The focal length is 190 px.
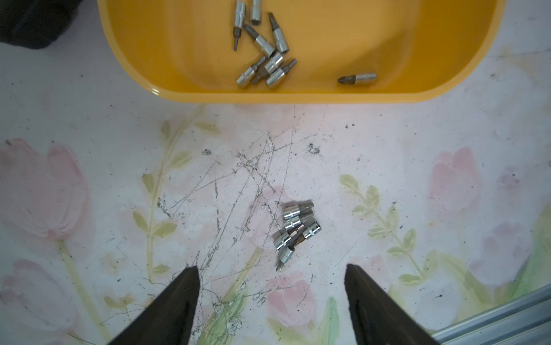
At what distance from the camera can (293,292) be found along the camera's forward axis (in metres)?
0.23

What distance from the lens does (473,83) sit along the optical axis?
0.606ft

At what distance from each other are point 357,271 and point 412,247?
185 mm

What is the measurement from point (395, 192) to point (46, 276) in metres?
0.42

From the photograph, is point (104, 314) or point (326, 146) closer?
point (326, 146)

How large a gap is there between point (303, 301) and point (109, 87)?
303 millimetres

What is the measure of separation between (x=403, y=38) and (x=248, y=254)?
10.00 inches

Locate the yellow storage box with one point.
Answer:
[268,97]

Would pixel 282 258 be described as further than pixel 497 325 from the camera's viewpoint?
No

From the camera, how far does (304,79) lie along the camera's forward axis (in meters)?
0.18

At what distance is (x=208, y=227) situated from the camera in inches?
8.57

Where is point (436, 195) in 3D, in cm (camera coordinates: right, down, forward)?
(17.7, 2.8, 20.7)

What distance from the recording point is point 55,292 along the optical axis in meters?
0.24

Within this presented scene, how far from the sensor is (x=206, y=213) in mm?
214

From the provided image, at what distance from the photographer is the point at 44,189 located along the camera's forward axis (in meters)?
0.21

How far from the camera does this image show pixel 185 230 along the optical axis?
218mm

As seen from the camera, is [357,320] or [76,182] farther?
[76,182]

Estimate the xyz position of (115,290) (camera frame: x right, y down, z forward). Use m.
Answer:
(-0.190, 0.139, 0.235)
